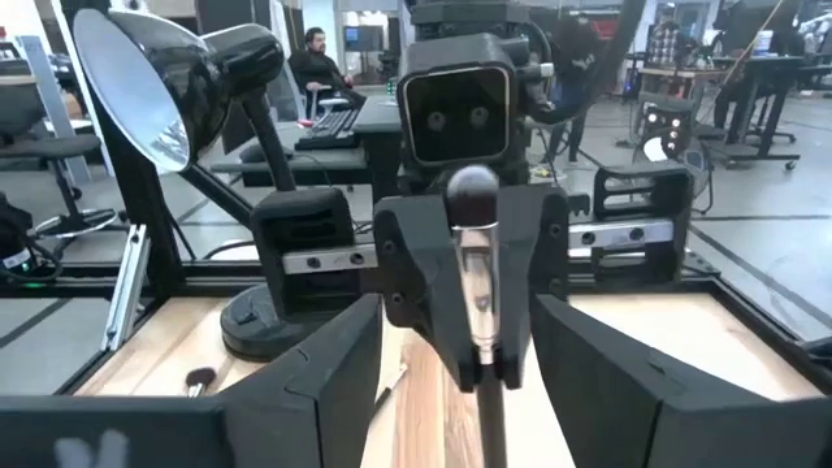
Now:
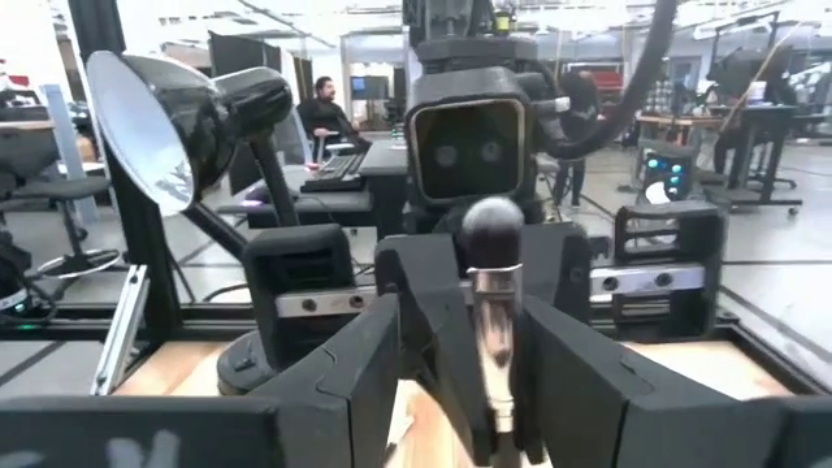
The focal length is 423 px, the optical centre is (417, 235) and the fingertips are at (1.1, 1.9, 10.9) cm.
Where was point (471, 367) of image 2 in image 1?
[458, 314]
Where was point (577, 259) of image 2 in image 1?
[556, 216]
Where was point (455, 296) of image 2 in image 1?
[445, 252]
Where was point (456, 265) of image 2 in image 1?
[447, 224]
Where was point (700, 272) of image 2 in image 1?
[669, 226]
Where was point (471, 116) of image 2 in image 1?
[459, 83]
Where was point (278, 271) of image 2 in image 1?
[284, 231]
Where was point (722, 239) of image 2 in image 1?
[692, 196]
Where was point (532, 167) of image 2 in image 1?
[518, 130]
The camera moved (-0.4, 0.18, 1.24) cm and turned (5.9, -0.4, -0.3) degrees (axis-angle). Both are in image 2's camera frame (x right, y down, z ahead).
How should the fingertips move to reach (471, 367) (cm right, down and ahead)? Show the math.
Same point in image 1: (458, 314)
Lens distortion: small
Without the rotation = (458, 314) rotated by (-5.9, 0.4, 0.3) degrees = (462, 360)
Parallax in x = 462 - 471 = -9 px, too small to triangulate
Depth ≈ 10.8 cm
Right of the camera = (x - centre x) × depth / focal length = (471 - 417) × 10.8 / 423 = 1.4 cm
Down from the camera = (y - centre y) × depth / focal length = (367 - 235) × 10.8 / 423 = 3.4 cm
Offset = (right, down, depth) - fingertips = (1.4, 3.4, 10.8) - (1.1, 1.9, 10.9) = (0.3, 1.5, -0.1) cm
If I closed now, would that point be between the fingertips? maybe
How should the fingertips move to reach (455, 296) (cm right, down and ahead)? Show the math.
Same point in image 1: (445, 252)
Lens distortion: small
Without the rotation = (445, 252) rotated by (-5.9, 0.4, 0.3) degrees = (448, 296)
Parallax in x = 448 - 455 = -7 px, too small to triangulate
Depth ≈ 12.9 cm
Right of the camera = (x - centre x) × depth / focal length = (455 - 417) × 12.9 / 423 = 1.2 cm
Down from the camera = (y - centre y) × depth / focal length = (296 - 235) × 12.9 / 423 = 1.9 cm
Offset = (right, down, depth) - fingertips = (1.2, 1.9, 12.9) - (1.1, 1.9, 10.9) = (0.1, 0.0, 2.0) cm
If I closed now, would that point be between the fingertips? no
